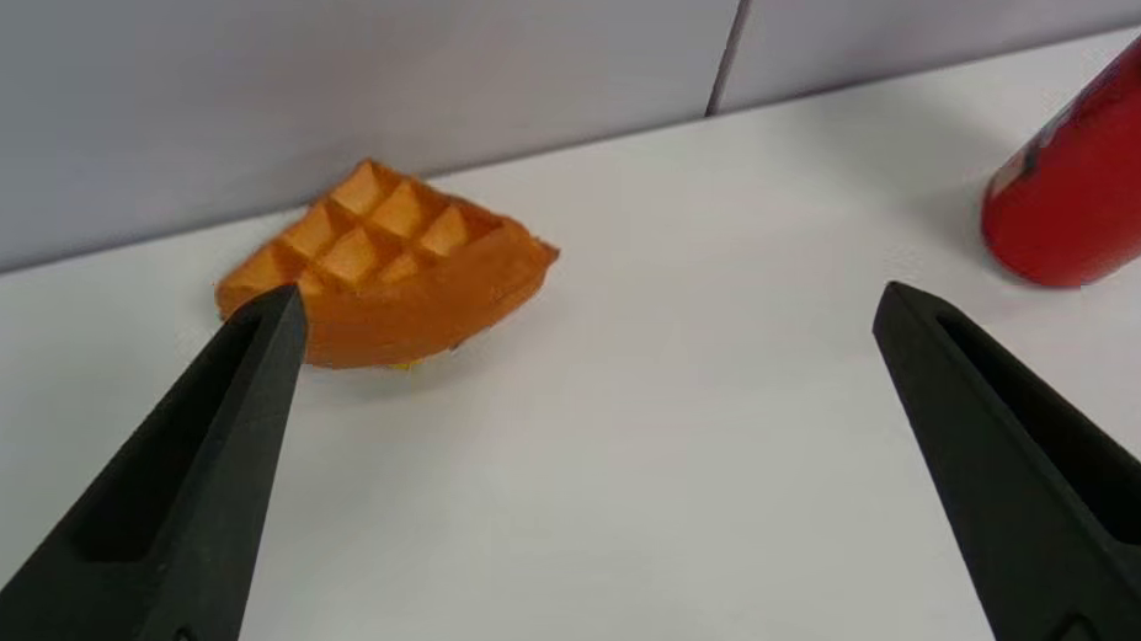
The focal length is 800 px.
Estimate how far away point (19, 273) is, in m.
0.325
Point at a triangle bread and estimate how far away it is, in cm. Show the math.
Pixel: (394, 266)
Opposite edges: (319, 199), (446, 351)
Apparent size = sqrt((446 - 319)^2 + (351 - 199)^2) = 198 px
True size: about 7.1 cm
Distance = focal length * true size / apparent size = 800 * 7.1 / 198 = 28.7 cm
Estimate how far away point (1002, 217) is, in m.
0.308
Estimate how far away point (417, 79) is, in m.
0.283
